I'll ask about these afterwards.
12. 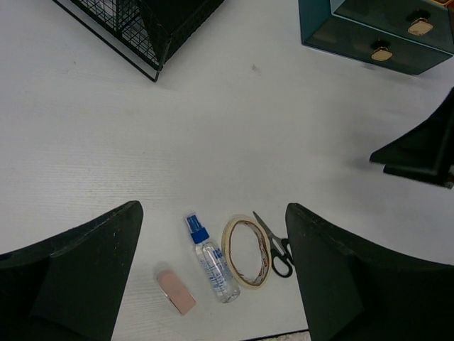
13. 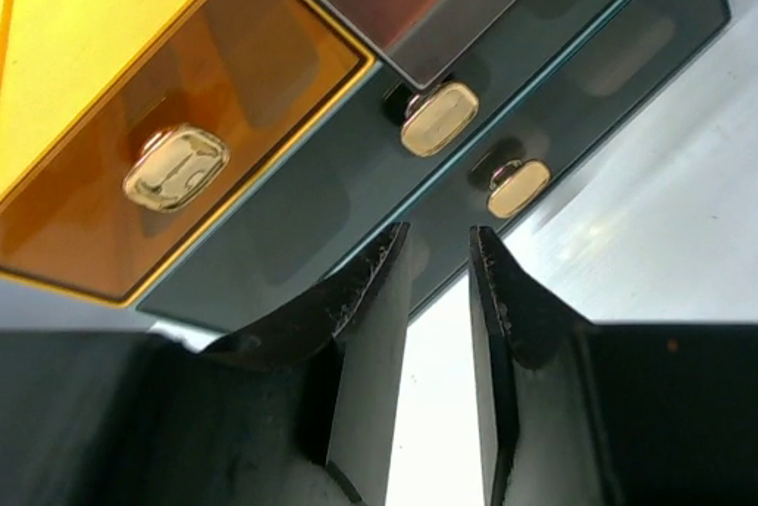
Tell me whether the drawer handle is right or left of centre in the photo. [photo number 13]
left
